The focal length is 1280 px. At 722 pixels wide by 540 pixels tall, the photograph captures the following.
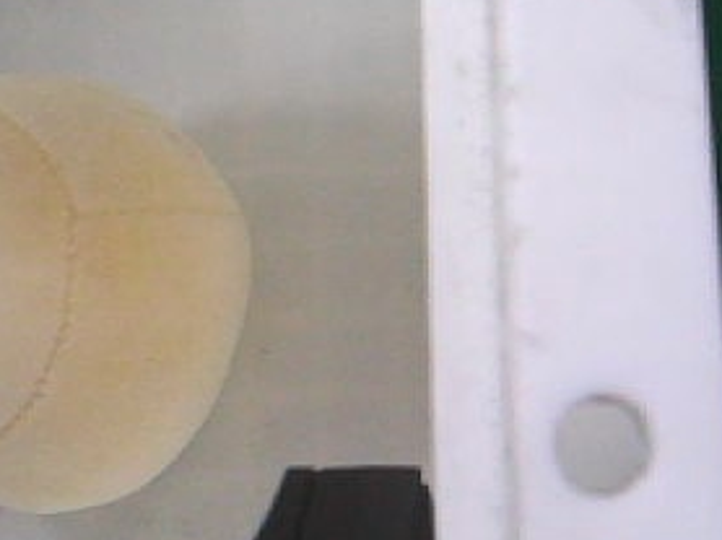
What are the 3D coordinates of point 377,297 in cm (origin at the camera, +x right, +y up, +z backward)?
(0.4, -0.6, -30.3)

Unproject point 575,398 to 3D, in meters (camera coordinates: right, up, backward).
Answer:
(0.014, -0.009, -0.085)

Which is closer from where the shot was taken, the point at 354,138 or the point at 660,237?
the point at 660,237

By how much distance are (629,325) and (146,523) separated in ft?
0.764

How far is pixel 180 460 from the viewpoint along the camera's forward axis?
303mm

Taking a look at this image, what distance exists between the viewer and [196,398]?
27.9cm

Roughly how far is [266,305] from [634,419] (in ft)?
0.739

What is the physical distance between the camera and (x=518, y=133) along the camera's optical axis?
0.302 ft

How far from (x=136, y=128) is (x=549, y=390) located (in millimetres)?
195

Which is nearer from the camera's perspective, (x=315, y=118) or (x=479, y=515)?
(x=479, y=515)

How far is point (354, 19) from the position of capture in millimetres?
320

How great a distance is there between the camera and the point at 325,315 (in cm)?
30.4

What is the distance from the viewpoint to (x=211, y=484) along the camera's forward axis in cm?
30.0

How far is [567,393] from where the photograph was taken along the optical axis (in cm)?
8.5

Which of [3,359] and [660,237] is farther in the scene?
[3,359]

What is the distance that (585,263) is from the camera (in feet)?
0.287

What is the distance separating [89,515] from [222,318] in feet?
0.202

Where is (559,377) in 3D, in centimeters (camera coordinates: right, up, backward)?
(1.3, -0.7, -8.6)

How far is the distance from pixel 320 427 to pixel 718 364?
0.218 metres

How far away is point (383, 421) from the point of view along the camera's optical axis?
297mm
